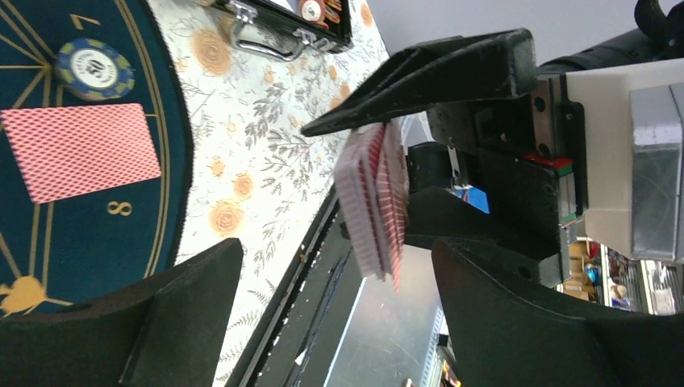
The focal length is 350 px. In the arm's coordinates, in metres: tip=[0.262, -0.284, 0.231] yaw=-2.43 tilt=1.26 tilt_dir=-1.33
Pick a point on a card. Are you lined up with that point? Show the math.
Card: pixel (81, 145)
Where the gripper would land if lowered vertically: (338, 240)
Error right in the image ≈ -0.031 m
Error up in the image ≈ 0.071 m
Image right, in the arm's axes = (cos(yaw), sin(yaw)) = (cos(-2.43), sin(-2.43)) = (-0.757, -0.653)
Image up, in the arm's axes = (-sin(yaw), cos(yaw)) = (0.653, -0.757)
Move = error right × image right + error up × image up = -0.031 × (-0.757, -0.653) + 0.071 × (0.653, -0.757) = (0.070, -0.034) m
Goal = tip + move = (0.262, -0.284) + (0.070, -0.034) = (0.332, -0.318) m
Length of the move = √(0.070² + (-0.034)²) = 0.078 m
Lined up (within 0.02 m)? 0.078 ≥ 0.02, so no
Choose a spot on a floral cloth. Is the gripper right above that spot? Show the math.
Floral cloth: pixel (262, 179)
Where the gripper would land if lowered vertically: (338, 240)
Error right in the image ≈ 0.150 m, after correcting for the viewing angle (in raw pixels, the point is left of the landing spot)
Error up in the image ≈ 0.076 m
Image right, in the arm's axes = (cos(yaw), sin(yaw)) = (cos(-2.43), sin(-2.43)) = (-0.757, -0.653)
Image up, in the arm's axes = (-sin(yaw), cos(yaw)) = (0.653, -0.757)
Move = error right × image right + error up × image up = 0.150 × (-0.757, -0.653) + 0.076 × (0.653, -0.757) = (-0.064, -0.155) m
Goal = tip + move = (0.262, -0.284) + (-0.064, -0.155) = (0.198, -0.439) m
Length of the move = √((-0.064)² + (-0.155)²) = 0.168 m
Lined up (within 0.02 m)? 0.168 ≥ 0.02, so no
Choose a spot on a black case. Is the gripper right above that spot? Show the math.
Black case: pixel (283, 18)
Where the gripper would land if lowered vertically: (338, 240)
Error right in the image ≈ 0.132 m, after correcting for the viewing angle (in raw pixels, the point is left of the landing spot)
Error up in the image ≈ 0.254 m
Image right, in the arm's axes = (cos(yaw), sin(yaw)) = (cos(-2.43), sin(-2.43)) = (-0.757, -0.653)
Image up, in the arm's axes = (-sin(yaw), cos(yaw)) = (0.653, -0.757)
Move = error right × image right + error up × image up = 0.132 × (-0.757, -0.653) + 0.254 × (0.653, -0.757) = (0.066, -0.278) m
Goal = tip + move = (0.262, -0.284) + (0.066, -0.278) = (0.328, -0.562) m
Length of the move = √(0.066² + (-0.278)²) = 0.286 m
Lined up (within 0.02 m)? 0.286 ≥ 0.02, so no
